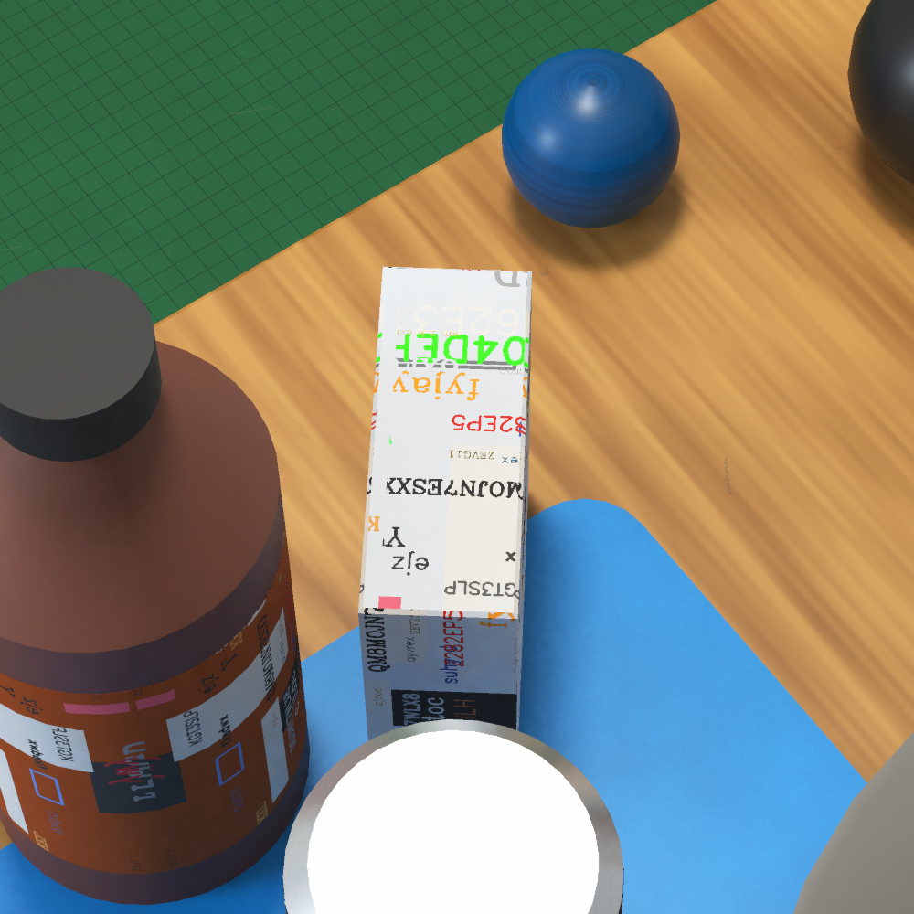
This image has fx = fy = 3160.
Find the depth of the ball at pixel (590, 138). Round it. Approximately 0.68 m.
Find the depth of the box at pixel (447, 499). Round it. Approximately 0.58 m.
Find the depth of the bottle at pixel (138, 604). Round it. Approximately 0.54 m.
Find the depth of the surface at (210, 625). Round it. Approximately 0.55 m.
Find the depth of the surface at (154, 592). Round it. Approximately 0.54 m.
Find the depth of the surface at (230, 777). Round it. Approximately 0.60 m.
